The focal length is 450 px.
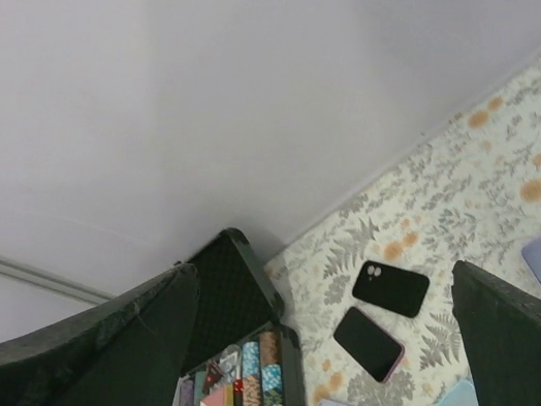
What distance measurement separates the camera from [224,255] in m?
0.93

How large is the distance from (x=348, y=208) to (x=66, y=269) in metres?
0.66

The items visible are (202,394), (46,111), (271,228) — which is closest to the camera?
(46,111)

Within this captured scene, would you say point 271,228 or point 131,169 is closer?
point 131,169

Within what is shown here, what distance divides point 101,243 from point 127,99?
0.38 metres

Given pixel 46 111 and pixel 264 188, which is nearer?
pixel 46 111

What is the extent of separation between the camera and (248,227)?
1.02 metres

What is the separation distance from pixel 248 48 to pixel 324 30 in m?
0.13

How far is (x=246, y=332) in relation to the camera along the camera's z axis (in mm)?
937

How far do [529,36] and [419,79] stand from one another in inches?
7.90

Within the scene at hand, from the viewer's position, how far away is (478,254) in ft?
2.18

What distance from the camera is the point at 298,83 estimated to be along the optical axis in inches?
30.72

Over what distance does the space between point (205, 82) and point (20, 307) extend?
65.3cm

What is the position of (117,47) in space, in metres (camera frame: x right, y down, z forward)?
(-0.233, -0.239, 0.725)

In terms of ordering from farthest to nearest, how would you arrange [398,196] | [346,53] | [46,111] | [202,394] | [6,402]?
[202,394] > [398,196] > [46,111] > [346,53] > [6,402]

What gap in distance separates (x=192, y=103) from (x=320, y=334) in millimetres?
481

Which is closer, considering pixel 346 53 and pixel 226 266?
pixel 346 53

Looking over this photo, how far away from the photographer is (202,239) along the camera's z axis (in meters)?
1.04

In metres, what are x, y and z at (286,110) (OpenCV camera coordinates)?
(0.031, -0.168, 0.816)

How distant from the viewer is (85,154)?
2.825 ft

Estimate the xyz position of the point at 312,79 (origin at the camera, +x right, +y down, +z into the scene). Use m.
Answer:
(0.074, -0.214, 0.777)

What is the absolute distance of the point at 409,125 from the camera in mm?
853

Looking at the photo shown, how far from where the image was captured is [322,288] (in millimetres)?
897
